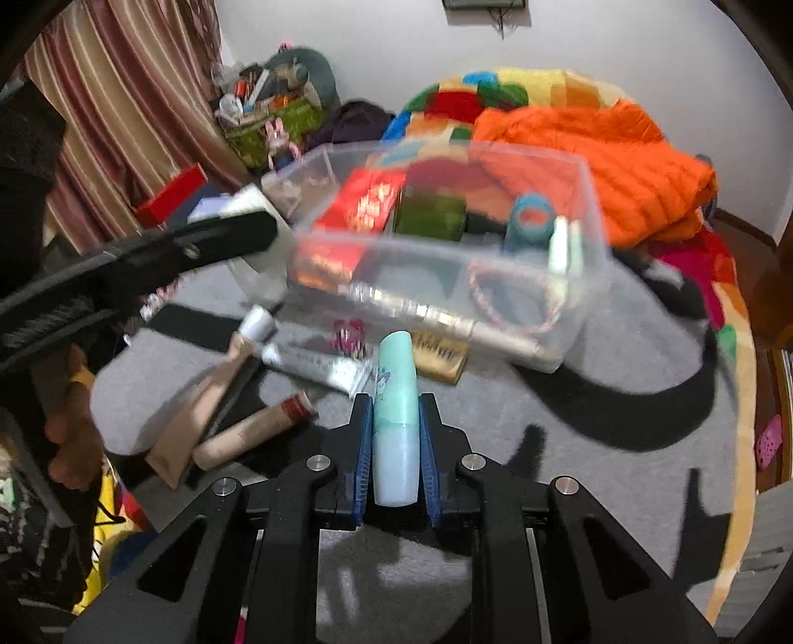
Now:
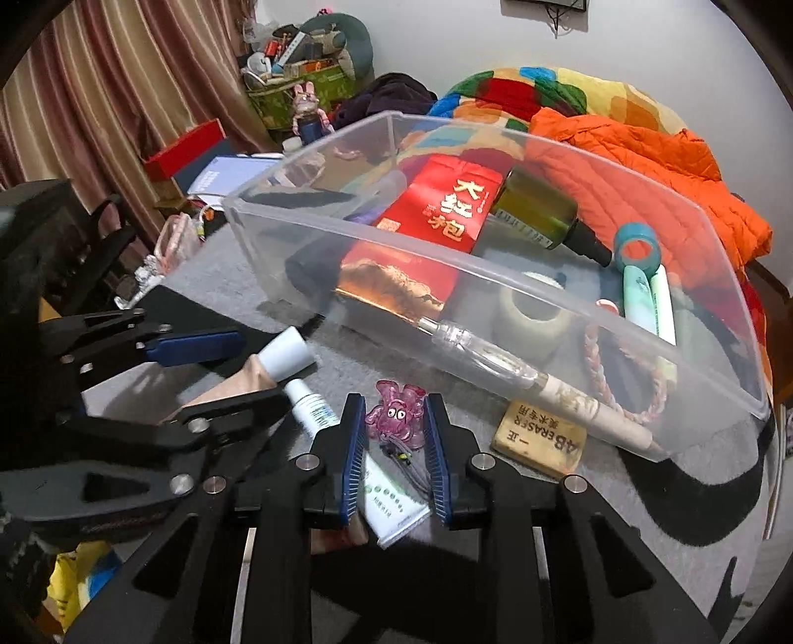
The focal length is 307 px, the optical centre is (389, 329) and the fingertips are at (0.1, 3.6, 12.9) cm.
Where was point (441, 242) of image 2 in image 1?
[356, 231]
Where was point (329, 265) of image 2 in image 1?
[282, 263]
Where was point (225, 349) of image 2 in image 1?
[218, 334]
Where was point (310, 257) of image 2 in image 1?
[270, 260]
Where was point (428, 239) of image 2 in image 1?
[345, 230]
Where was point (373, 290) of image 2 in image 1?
[309, 273]
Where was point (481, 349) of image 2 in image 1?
[377, 298]
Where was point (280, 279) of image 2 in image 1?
[254, 281]
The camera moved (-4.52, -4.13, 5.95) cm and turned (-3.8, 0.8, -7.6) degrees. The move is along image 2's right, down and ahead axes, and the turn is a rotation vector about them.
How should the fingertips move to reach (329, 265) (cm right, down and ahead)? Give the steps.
Same point in image 1: (282, 263)
Lens distortion: too large to triangulate
Estimated depth ≈ 12.4 cm
Right of the camera = (x - centre x) * depth / focal length = (329 - 389) * 12.4 / 307 = -2.4 cm
Down from the camera = (y - centre y) * depth / focal length = (265 - 329) * 12.4 / 307 = -2.6 cm
From the fingertips = (right, down, depth) - fingertips = (-2.4, -2.6, 12.4) - (0.1, 3.6, 12.9) = (-2.5, -6.2, -0.5) cm
Between the fingers? no
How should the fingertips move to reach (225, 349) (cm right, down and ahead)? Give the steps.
Same point in image 1: (218, 334)
Lens distortion: too large to triangulate
Estimated depth ≈ 15.6 cm
Right of the camera ≈ -9.3 cm
Down from the camera ≈ 1.2 cm
From the fingertips = (right, down, depth) - fingertips = (-9.3, 1.2, 15.6) - (0.1, 3.6, 12.9) = (-9.4, -2.4, 2.7) cm
Between the fingers? no
